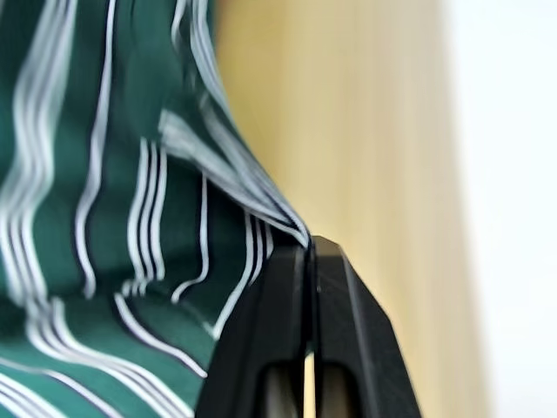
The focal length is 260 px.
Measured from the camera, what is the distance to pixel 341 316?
0.195 feet

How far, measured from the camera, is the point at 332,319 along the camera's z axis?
0.193ft

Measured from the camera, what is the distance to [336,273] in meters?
0.068

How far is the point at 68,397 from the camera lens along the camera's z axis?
122mm

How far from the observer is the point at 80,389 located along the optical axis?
124 mm

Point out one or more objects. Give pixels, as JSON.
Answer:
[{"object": "cloth", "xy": [114, 200]}]

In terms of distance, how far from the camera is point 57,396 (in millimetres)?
122

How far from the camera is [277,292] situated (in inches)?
2.54

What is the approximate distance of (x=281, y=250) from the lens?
0.251ft

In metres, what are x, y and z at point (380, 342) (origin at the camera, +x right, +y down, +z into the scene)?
(0.021, 0.026, 0.057)
